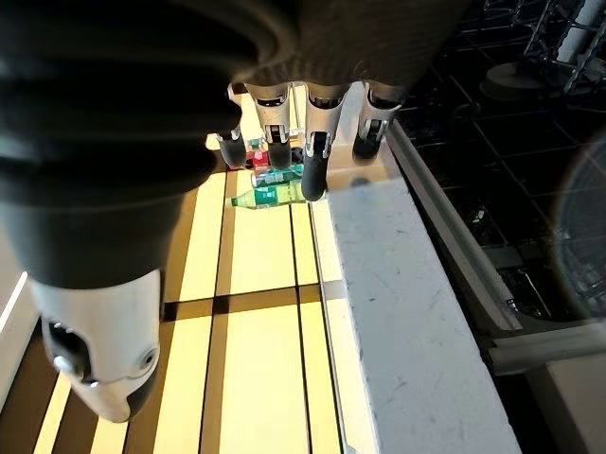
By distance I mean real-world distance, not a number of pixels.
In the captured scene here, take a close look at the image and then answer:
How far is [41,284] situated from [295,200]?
0.692 meters

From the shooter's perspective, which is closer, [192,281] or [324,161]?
[324,161]

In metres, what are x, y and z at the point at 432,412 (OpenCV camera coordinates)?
(0.038, 0.046, 0.080)

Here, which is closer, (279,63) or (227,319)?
(279,63)

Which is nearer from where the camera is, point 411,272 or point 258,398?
point 411,272

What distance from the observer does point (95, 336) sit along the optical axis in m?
0.059

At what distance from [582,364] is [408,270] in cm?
9.0

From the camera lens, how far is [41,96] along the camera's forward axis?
0.035m

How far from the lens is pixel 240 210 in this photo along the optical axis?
0.818m

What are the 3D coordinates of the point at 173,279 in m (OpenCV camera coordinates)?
(-0.287, 0.098, 0.745)

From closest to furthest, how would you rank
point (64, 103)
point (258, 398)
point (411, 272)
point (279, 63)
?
point (64, 103) < point (279, 63) < point (411, 272) < point (258, 398)

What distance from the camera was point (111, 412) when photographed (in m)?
0.075

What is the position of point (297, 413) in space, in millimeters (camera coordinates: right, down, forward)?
(16, 322, 556)

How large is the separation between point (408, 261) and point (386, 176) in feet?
0.152

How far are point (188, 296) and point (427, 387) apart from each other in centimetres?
69.7

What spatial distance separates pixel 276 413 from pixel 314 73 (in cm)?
61.4

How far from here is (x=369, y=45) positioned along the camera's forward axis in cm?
6.0

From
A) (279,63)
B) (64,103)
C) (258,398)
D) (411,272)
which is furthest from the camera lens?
(258,398)

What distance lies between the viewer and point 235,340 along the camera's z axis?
645 mm

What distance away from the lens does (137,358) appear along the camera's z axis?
0.068m

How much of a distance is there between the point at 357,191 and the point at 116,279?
0.106 metres

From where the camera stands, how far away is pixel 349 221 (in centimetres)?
12.5

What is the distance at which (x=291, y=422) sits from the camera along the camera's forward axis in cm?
55.1
